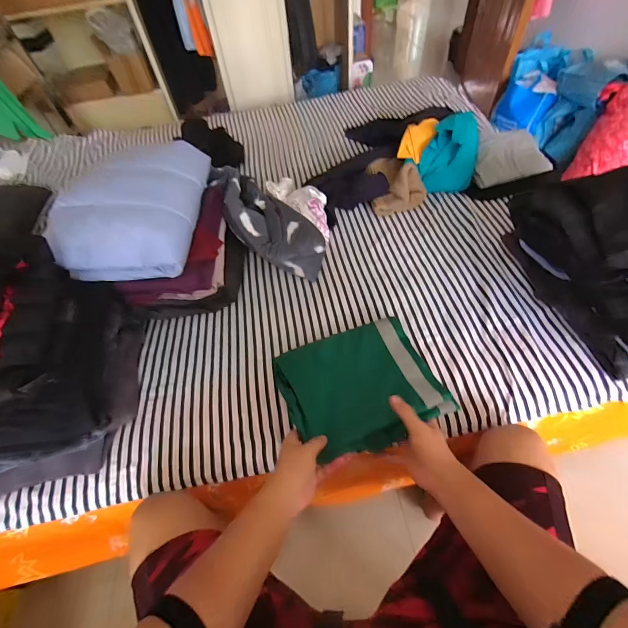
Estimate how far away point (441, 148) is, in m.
0.896
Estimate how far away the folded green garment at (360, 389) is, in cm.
61.3
